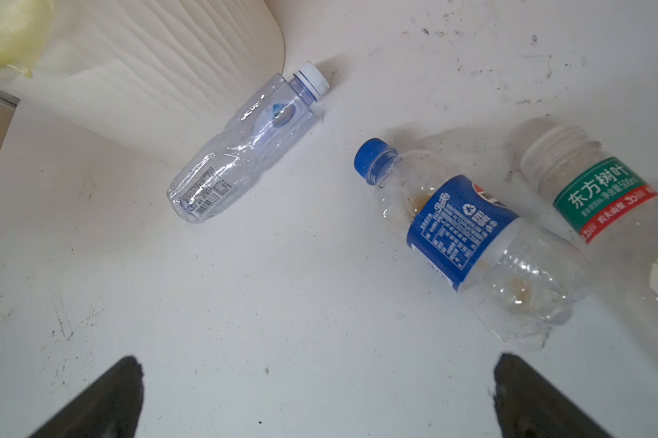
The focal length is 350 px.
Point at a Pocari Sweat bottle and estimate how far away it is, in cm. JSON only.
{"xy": [277, 116], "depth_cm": 31.9}
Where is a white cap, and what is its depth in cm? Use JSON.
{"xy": [565, 139], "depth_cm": 20.9}
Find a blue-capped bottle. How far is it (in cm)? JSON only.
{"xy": [512, 268], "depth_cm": 18.5}
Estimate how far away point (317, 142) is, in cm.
34.8
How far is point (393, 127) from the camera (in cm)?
31.6
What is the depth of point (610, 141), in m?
0.24
